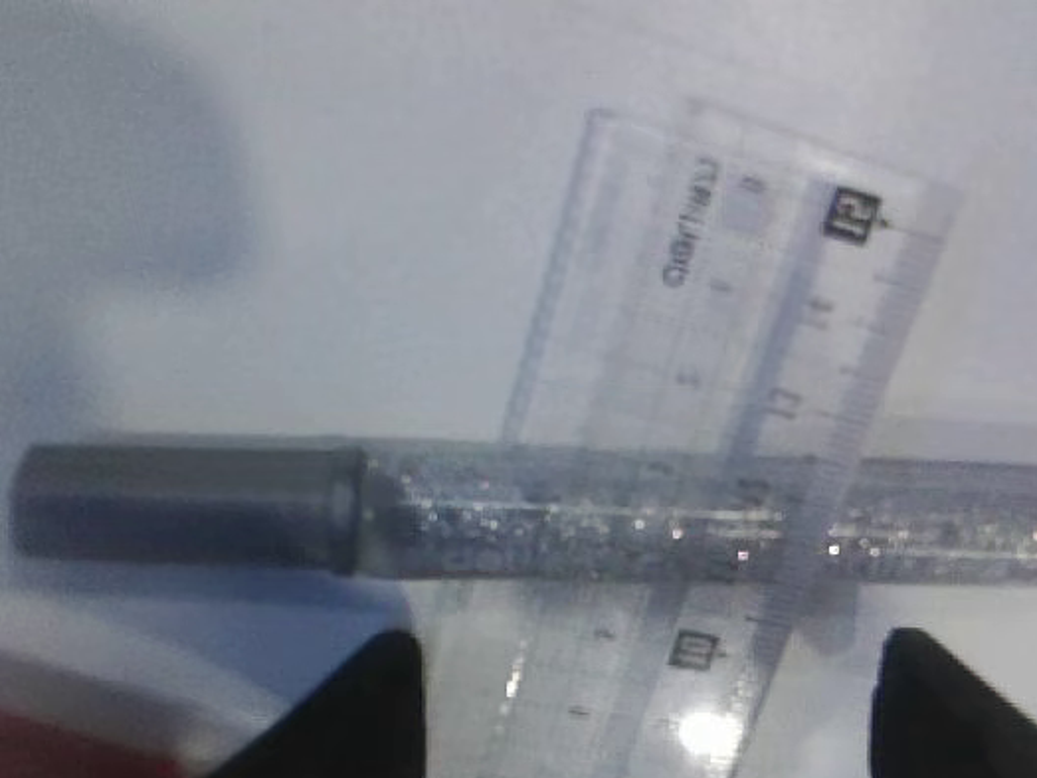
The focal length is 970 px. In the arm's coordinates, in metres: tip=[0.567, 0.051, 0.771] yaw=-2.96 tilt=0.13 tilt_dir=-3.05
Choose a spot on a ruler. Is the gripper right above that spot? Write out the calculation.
Ruler: pixel (721, 497)
Where the gripper would land: (650, 699)
Gap right in the image: about 0.008 m
Gap up in the image: about 0.027 m
Image right, in the arm's axes = (cos(yaw), sin(yaw)) = (cos(-2.96), sin(-2.96)) = (-0.984, -0.181)
Image up, in the arm's axes = (-sin(yaw), cos(yaw)) = (0.181, -0.984)
Move = gap right * image right + gap up * image up = 0.008 * (-0.984, -0.181) + 0.027 * (0.181, -0.984) = (-0.003, -0.028) m
New position = tip + move = (0.567, 0.051) + (-0.003, -0.028) = (0.564, 0.023) m
Length of the move = sqrt((-0.003)^2 + (-0.028)^2) = 0.028 m
Lined up (within 0.02 m)? 0.028 >= 0.02, so no
